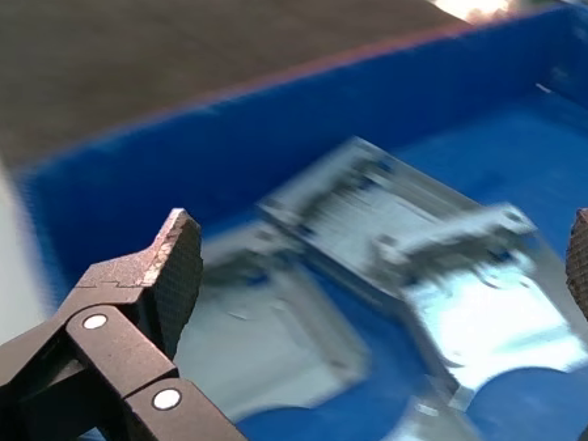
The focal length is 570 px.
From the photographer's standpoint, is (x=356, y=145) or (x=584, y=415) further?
(x=356, y=145)

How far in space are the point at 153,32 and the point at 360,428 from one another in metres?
0.600

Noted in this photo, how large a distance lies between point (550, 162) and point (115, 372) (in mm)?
436

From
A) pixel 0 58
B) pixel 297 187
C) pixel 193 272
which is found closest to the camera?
pixel 193 272

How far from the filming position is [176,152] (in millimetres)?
363

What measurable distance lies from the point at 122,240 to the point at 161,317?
0.251m

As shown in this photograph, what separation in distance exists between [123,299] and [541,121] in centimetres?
47.2

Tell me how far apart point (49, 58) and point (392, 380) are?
539 millimetres

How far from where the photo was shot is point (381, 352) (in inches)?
12.37

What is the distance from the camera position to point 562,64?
0.522m

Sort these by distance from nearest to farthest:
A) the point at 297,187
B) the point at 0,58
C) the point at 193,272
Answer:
1. the point at 193,272
2. the point at 297,187
3. the point at 0,58

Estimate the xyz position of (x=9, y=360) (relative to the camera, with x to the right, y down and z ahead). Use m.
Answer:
(-0.046, 0.023, 0.099)

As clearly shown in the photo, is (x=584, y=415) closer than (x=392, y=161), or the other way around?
(x=584, y=415)

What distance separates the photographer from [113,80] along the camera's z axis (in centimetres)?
61.8

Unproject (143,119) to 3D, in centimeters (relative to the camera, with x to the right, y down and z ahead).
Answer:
(-14.5, -9.9, 56.5)

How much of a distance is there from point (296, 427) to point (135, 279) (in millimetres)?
187

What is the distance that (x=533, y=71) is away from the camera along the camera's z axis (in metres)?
0.514

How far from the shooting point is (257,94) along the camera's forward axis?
0.374 m

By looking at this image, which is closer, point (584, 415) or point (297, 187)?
point (584, 415)

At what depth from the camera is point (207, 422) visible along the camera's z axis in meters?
0.081

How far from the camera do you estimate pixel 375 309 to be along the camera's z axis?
0.335 meters

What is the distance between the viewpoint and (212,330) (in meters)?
0.324

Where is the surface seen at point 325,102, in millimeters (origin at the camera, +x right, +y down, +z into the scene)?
(23, -84, 402)
